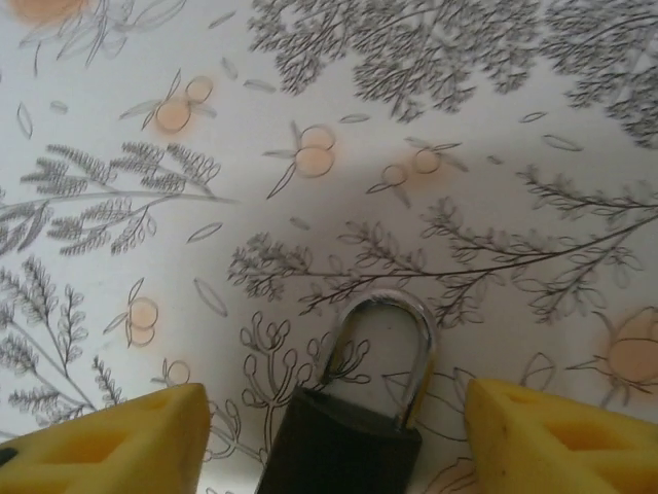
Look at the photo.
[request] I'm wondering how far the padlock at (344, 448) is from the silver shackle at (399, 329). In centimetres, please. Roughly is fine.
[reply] ~3 cm
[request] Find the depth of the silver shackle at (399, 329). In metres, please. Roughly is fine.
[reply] ~0.10 m
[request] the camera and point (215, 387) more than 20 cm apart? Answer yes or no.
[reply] no
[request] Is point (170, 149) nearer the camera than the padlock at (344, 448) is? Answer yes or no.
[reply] no
